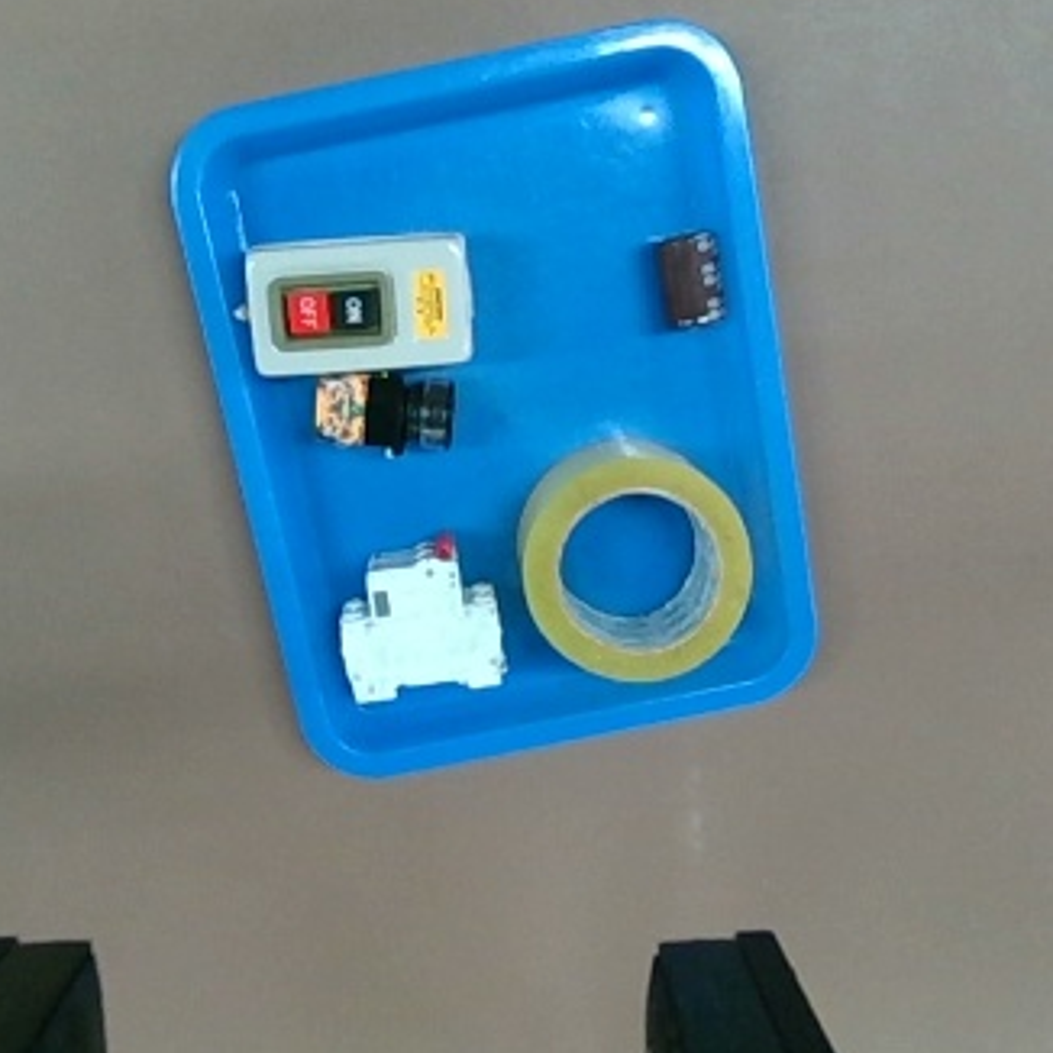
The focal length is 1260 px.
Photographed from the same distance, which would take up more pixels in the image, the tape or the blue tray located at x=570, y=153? the blue tray
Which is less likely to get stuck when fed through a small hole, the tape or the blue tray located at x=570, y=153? the tape
